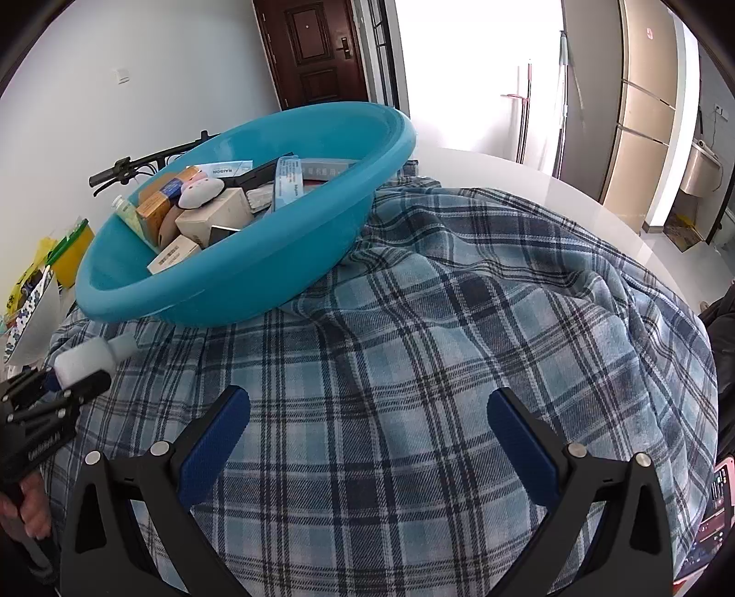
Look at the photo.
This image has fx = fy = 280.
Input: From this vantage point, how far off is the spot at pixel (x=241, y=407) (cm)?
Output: 9.8 cm or so.
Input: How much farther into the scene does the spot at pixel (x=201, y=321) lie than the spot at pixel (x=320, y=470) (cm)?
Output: 4.9 cm.
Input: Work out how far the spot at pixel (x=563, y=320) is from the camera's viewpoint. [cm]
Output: It's roughly 14.4 cm from the lens.
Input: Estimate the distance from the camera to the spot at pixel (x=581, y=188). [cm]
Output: I'd say 115.9 cm.
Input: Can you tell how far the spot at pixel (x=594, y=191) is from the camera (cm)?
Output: Roughly 105.9 cm.
